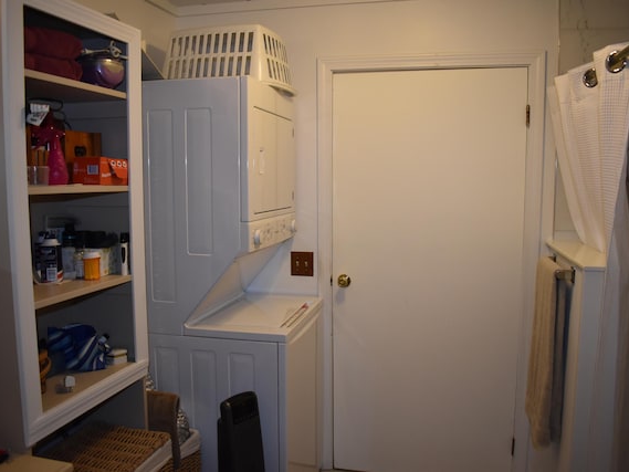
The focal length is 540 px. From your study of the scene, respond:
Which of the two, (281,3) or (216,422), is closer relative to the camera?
(216,422)

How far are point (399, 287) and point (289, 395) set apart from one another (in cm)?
82

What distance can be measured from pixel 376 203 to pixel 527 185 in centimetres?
69

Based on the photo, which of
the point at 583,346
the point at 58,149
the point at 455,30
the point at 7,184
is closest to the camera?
the point at 7,184

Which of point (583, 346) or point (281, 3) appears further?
point (281, 3)

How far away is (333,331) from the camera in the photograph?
2.69 m

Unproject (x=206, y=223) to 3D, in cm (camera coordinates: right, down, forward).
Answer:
(-42, -5, 207)

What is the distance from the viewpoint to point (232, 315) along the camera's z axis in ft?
7.56

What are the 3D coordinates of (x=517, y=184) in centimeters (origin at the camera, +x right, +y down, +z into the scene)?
(93, -24, 246)

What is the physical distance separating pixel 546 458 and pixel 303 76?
2006mm

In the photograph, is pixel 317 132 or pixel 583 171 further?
pixel 317 132

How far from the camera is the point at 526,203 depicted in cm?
245

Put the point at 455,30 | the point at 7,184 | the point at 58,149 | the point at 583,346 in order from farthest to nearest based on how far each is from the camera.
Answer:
the point at 455,30, the point at 583,346, the point at 58,149, the point at 7,184

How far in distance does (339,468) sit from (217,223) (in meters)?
1.51

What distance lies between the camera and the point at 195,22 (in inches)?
105

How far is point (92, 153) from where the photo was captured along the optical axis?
174cm

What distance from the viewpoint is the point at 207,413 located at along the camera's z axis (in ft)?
7.03

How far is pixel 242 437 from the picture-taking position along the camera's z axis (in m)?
1.94

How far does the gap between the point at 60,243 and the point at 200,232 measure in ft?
1.81

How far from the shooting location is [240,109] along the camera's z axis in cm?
200

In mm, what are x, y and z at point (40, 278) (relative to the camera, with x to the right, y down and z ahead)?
(-805, 123, 1583)

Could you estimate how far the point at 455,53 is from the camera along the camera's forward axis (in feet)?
7.98

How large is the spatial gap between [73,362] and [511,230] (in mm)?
1888
